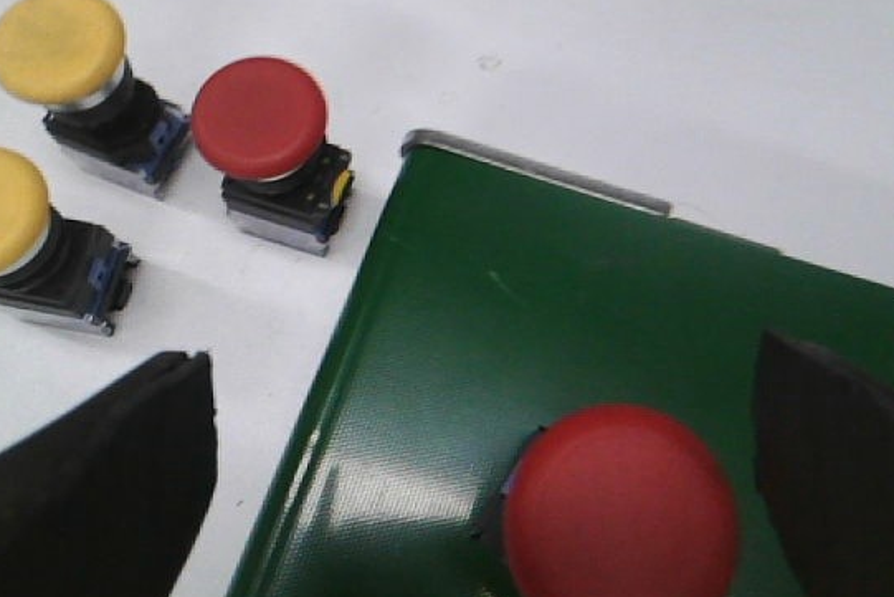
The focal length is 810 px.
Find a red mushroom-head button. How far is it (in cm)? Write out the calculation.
Position in the image: (620, 525)
Edges: (503, 525), (737, 525)
Size in pixels = 737 − 503 = 234 px
Real size ≈ 3.6 cm
Depth = focal length × real size / size in pixels = 810 × 3.6 / 234 = 12.5 cm
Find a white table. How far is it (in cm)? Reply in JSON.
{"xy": [617, 4], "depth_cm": 33.9}
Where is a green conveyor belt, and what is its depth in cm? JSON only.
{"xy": [499, 333], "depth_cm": 21.6}
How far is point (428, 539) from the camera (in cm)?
19.7
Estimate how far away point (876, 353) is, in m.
0.218
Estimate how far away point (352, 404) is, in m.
0.208
